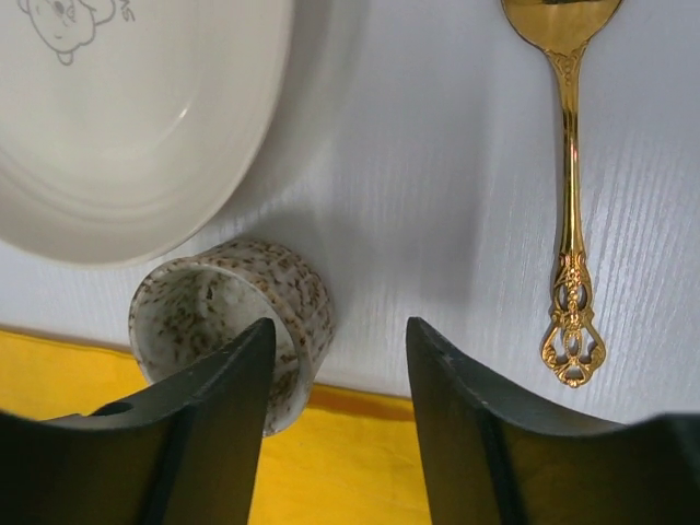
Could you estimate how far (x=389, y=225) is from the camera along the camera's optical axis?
15.3 cm

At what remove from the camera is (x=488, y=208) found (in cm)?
14.1

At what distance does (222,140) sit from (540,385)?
0.149m

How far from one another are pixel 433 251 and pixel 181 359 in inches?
4.32

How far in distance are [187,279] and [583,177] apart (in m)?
0.144

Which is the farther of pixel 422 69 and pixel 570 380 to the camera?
pixel 570 380

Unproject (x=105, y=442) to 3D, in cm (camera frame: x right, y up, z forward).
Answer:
(-2.5, -1.8, 4.4)

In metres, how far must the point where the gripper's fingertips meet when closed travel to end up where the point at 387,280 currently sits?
0.026

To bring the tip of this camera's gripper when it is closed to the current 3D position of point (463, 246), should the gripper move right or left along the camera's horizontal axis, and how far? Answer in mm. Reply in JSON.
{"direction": "right", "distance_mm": 43}

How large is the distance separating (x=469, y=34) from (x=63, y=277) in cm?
20.7

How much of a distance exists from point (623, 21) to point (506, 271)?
0.078 metres

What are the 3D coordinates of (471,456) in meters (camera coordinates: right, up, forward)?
(0.021, -0.032, 0.072)

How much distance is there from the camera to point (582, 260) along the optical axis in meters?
0.138

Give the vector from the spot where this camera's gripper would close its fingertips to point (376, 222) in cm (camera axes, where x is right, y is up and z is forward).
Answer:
(1.3, 3.6, 0.5)

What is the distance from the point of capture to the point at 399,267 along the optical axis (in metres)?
0.157

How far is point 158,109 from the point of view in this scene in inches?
6.36

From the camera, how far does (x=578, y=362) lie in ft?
0.491

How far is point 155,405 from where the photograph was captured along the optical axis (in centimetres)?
7.4

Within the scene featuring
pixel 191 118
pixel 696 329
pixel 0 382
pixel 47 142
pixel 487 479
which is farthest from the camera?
pixel 0 382

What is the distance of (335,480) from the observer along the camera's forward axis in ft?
0.664

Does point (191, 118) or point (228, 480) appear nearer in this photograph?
point (228, 480)

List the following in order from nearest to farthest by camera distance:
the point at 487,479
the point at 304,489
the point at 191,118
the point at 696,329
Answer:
1. the point at 487,479
2. the point at 696,329
3. the point at 191,118
4. the point at 304,489

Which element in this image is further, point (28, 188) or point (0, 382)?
point (0, 382)

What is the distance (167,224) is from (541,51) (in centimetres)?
14.3

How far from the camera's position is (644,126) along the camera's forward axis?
121 millimetres

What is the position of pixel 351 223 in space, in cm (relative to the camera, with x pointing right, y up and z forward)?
(0.1, 1.5, 15.6)

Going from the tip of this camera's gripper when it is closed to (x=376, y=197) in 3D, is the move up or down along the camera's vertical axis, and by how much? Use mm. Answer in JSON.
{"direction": "up", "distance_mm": 44}
